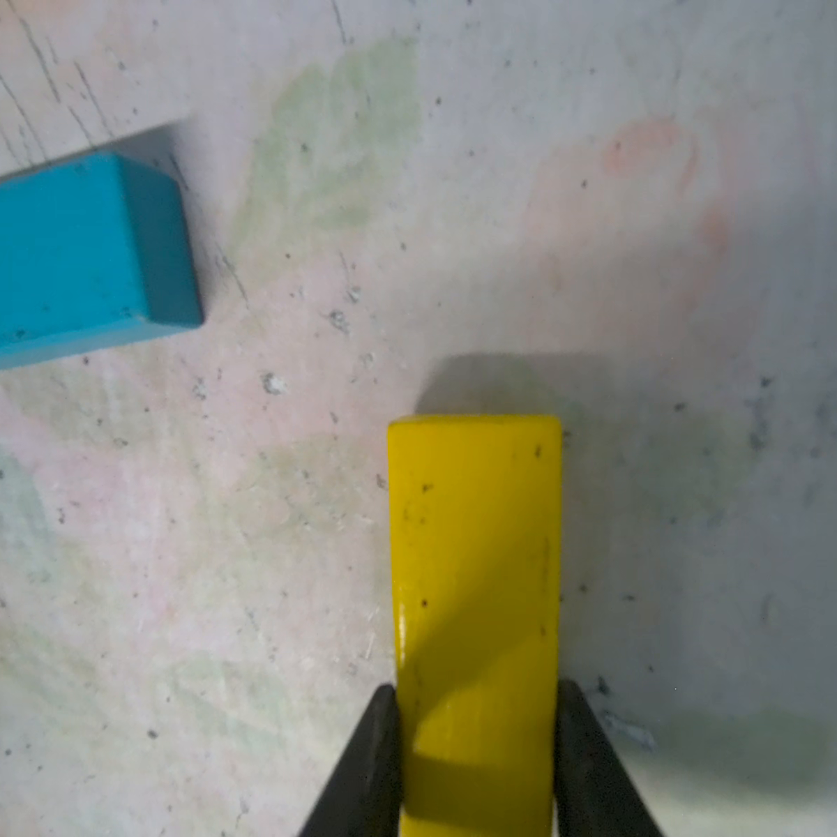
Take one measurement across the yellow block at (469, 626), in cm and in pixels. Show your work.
Real size: about 2.8 cm
Opposite edges: (395, 626), (557, 626)
Size in the image = 557 - 395 = 162 px
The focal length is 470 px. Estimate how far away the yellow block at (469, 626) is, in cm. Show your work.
Distance = focal length * real size / size in the image = 470 * 2.8 / 162 = 8.1 cm
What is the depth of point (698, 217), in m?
0.08
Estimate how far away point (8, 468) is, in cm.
12.0
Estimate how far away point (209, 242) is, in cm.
10.1
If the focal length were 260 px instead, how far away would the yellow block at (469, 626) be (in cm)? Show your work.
Distance = focal length * real size / size in the image = 260 * 2.8 / 162 = 4.5 cm
